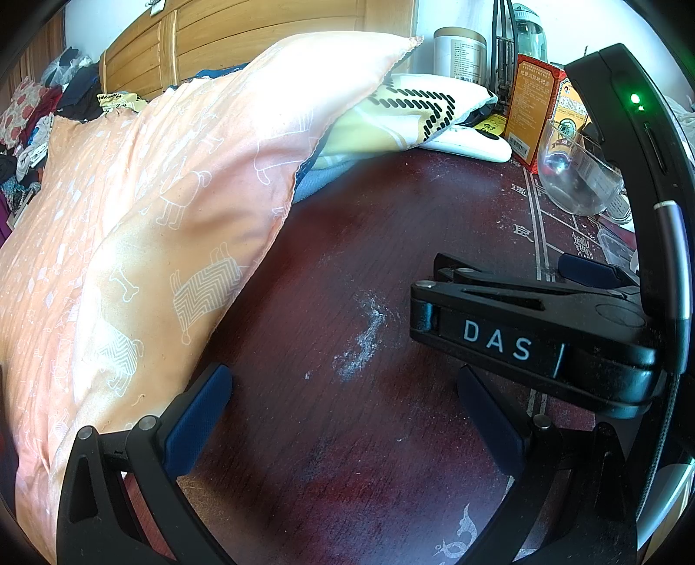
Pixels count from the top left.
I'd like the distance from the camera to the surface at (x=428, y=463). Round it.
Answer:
10 cm
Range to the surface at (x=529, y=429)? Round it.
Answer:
6 cm
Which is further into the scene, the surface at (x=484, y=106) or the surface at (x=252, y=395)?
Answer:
The surface at (x=484, y=106)
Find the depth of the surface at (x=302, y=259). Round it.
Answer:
17 cm
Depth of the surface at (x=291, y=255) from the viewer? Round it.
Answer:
17 cm
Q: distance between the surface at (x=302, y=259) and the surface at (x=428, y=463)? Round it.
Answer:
14 cm
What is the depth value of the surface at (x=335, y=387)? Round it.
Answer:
13 cm
